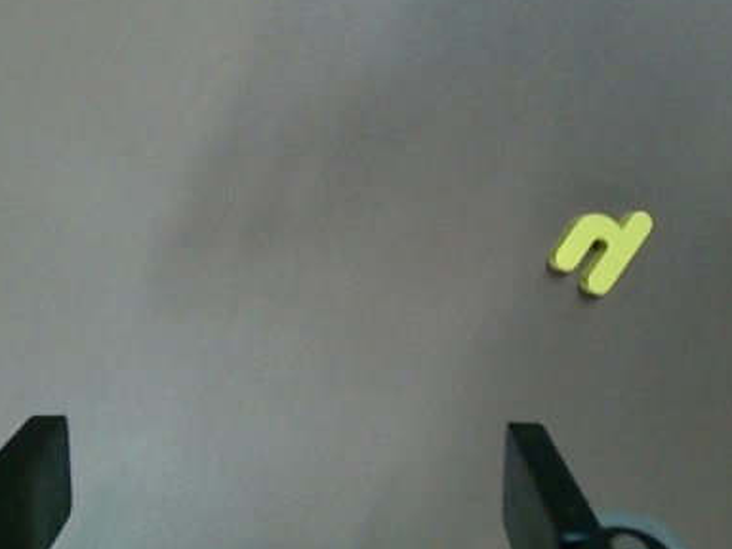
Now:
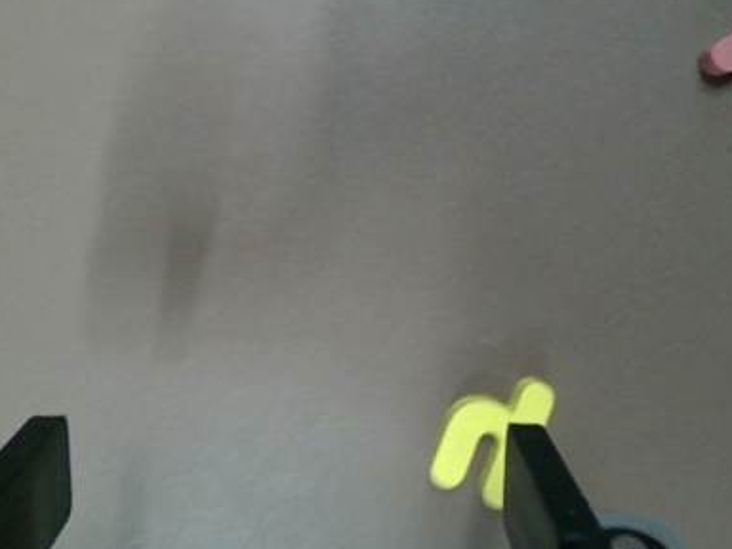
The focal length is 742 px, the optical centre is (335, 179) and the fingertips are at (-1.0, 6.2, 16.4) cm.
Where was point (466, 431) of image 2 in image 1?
[585, 233]
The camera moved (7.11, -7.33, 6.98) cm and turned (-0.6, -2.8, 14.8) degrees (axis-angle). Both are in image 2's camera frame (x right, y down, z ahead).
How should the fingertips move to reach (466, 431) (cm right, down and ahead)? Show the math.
In image 1: (585, 233)
Lens distortion: small
With the camera's turn undone = (585, 233) rotated by (0.6, 2.8, -14.8) degrees = (630, 155)
Shift in y = 155 - 431 = -276 px
Pixels from centre = 155 - 179 = -24 px
Depth = (focal length * move down - pixels from centre * move ahead) / shift = (742 * (-7.33) - (-24) * 6.98) / (-276) = (-5438.86 - (-167.52)) / (-276) = -5271.34 / (-276) = 19.1 cm
Right of the camera = (x - centre x) * depth / focal length = (466 - 335) * 19.1 / 742 = 3.4 cm
Down from the camera = (y - centre y) * depth / focal length = (431 - 179) * 19.1 / 742 = 6.5 cm
From the fingertips = (right, down, depth) - fingertips = (3.4, 6.5, 19.1) - (-1.0, 6.2, 16.4) = (4.4, 0.3, 2.7) cm
Between the fingers? no
